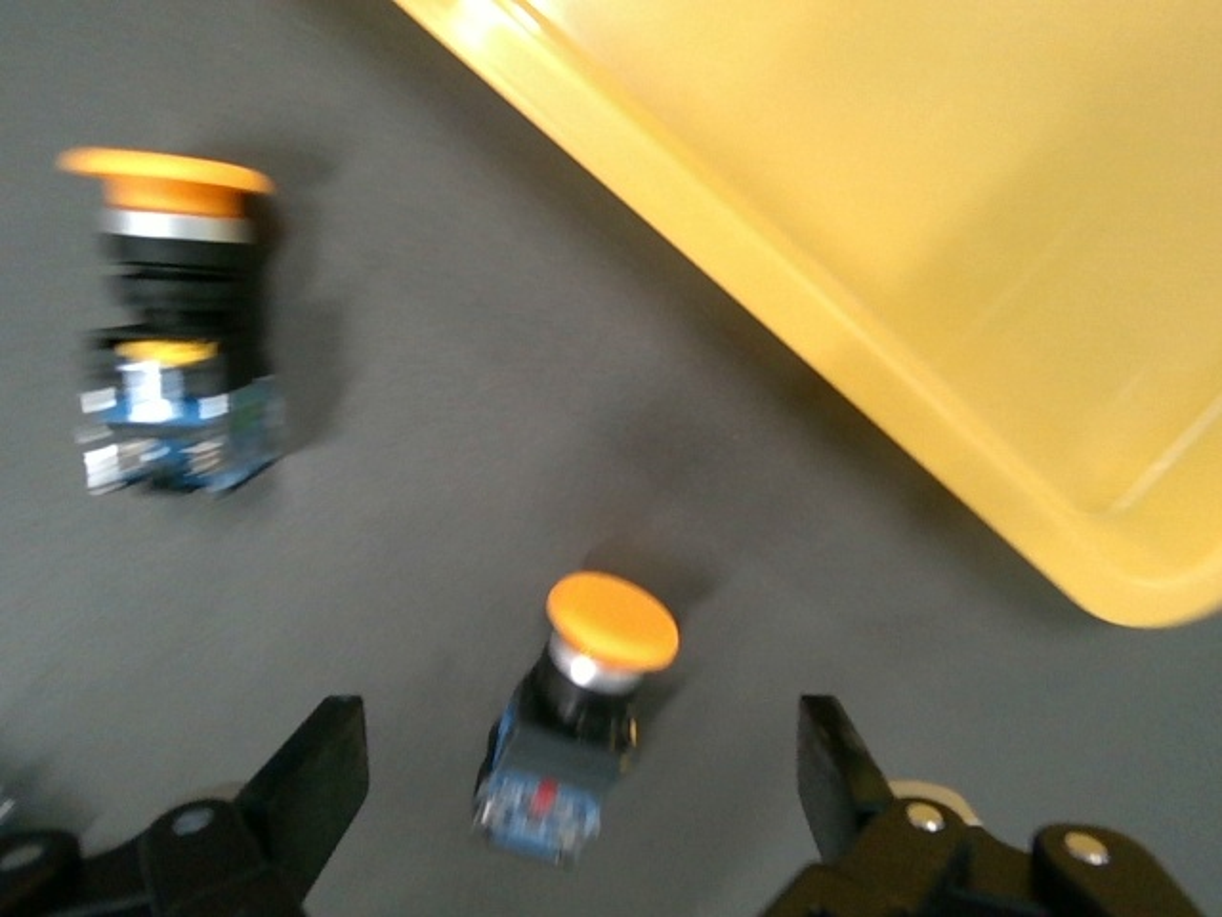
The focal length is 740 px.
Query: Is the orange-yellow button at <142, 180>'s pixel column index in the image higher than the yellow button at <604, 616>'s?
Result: no
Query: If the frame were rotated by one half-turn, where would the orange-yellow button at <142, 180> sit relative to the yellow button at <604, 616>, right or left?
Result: right
